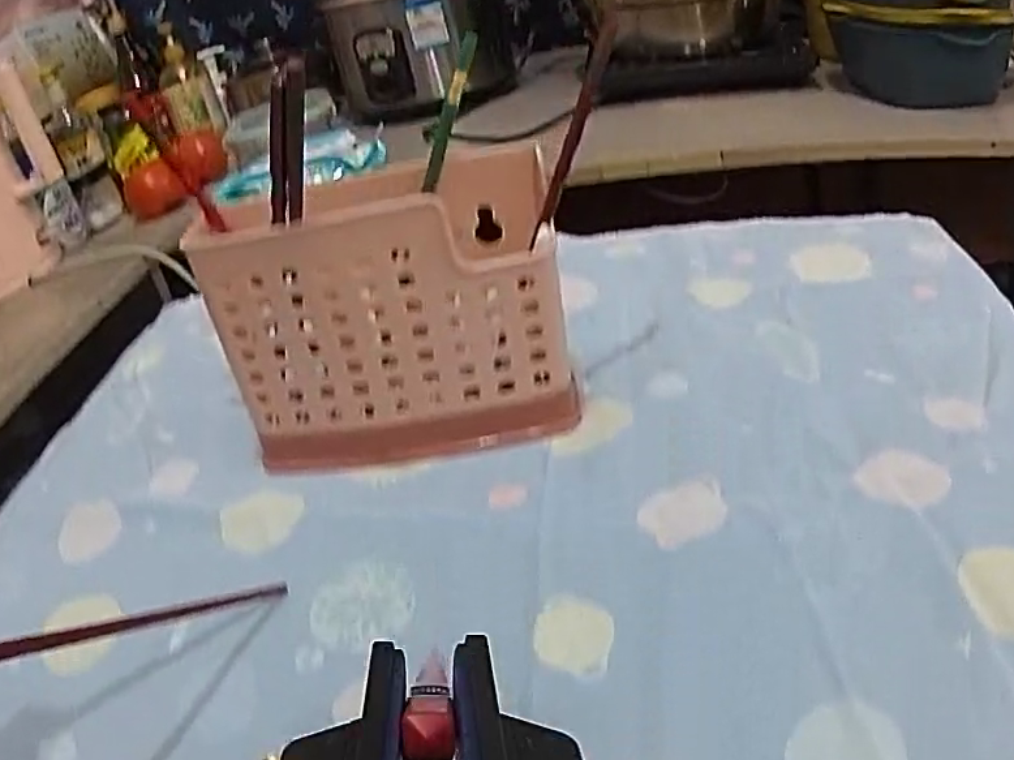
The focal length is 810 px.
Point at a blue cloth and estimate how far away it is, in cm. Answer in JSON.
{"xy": [834, 583], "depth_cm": 30.2}
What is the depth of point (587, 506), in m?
0.38
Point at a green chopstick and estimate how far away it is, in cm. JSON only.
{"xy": [443, 131], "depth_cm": 38.8}
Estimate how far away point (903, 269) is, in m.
0.48
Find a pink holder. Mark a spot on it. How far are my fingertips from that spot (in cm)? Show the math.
Where the fingertips would meet: pixel (439, 690), depth ~ 12.9 cm
Pink holder: pixel (394, 323), depth ~ 39.9 cm
Forward = object depth - fingertip depth = 39.9 - 12.9 = 27.0 cm
Right of the fingertips ~ -2.0 cm
Down from the fingertips ~ -10.8 cm
Total distance = sqrt(forward**2 + right**2 + down**2) = sqrt(27.0**2 + (-2.0)**2 + (-10.8)**2) = 29.1 cm
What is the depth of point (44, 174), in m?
0.77
